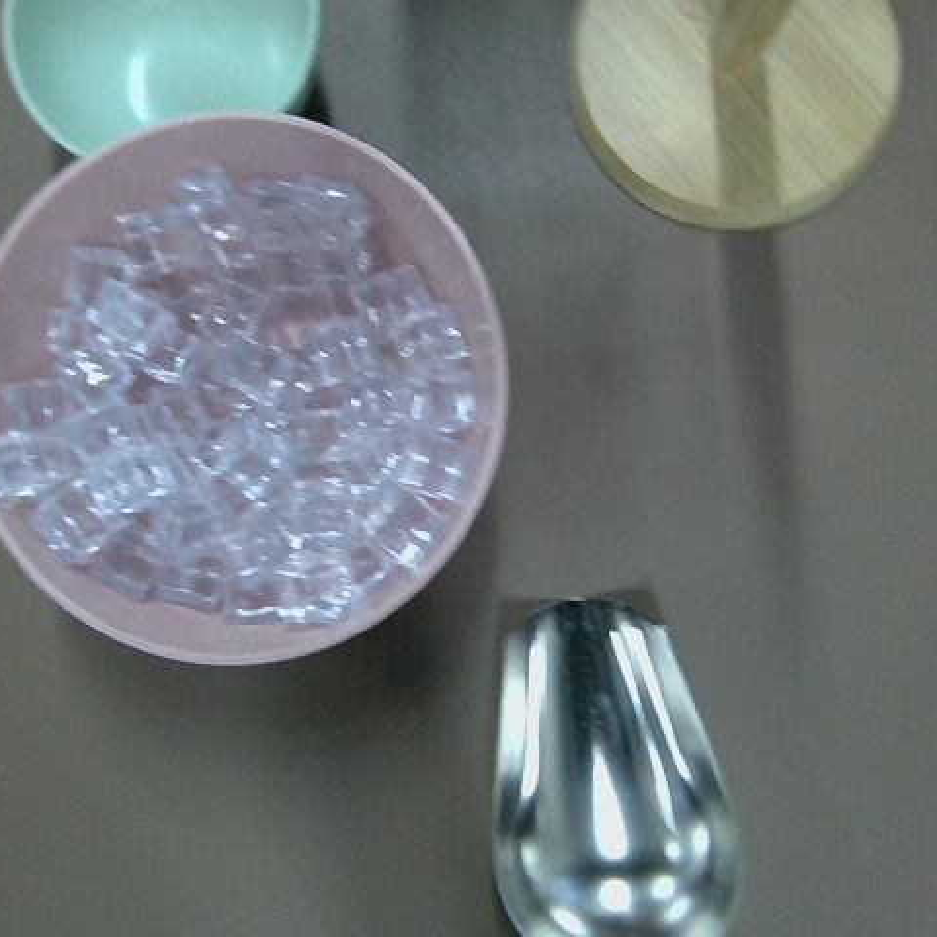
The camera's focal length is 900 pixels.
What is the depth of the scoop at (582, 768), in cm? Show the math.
Real span ≈ 9.3 cm
Edges: (496, 768), (717, 768)
Span in pixels = 717 − 496 = 221 px
Depth = focal length × real span ÷ span in pixels = 900 × 9.3 ÷ 221 = 37.9 cm
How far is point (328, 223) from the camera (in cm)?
36.7
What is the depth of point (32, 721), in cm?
41.5
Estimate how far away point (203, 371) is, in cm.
37.1
